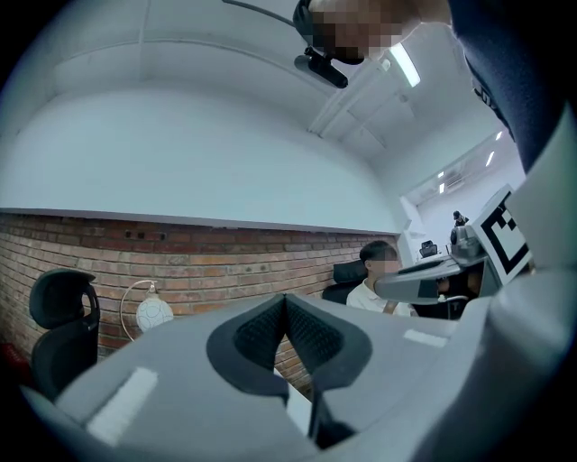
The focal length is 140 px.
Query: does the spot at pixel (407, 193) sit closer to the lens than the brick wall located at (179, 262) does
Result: no
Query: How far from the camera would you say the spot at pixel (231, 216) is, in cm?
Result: 64.0 centimetres
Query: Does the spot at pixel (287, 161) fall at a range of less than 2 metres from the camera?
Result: yes
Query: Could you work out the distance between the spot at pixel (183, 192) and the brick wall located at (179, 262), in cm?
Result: 33.9 centimetres
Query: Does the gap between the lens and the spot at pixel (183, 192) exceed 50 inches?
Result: no
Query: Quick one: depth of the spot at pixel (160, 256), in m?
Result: 0.521 metres
